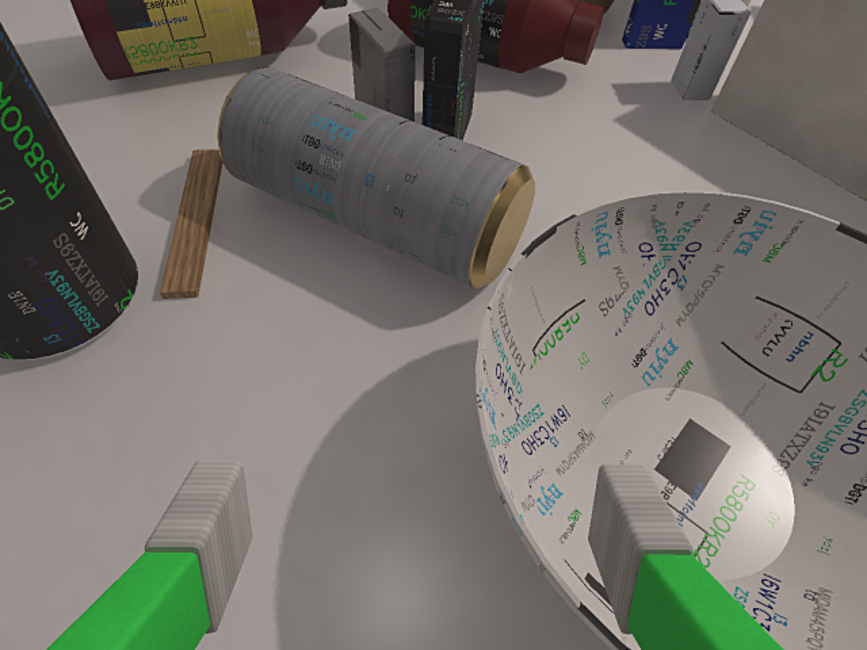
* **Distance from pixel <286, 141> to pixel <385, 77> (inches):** 2.2
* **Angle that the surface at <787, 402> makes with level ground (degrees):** 38
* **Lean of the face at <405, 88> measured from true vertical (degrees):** 0
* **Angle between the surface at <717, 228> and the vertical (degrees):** 20
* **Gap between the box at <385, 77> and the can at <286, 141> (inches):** 0.4
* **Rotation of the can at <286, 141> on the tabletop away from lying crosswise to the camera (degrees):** 30
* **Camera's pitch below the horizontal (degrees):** 54
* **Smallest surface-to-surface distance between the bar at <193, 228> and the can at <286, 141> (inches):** 0.5
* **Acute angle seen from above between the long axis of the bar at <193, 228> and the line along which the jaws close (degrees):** 84
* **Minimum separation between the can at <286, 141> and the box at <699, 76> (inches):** 6.2
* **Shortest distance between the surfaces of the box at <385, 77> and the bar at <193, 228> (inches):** 2.8
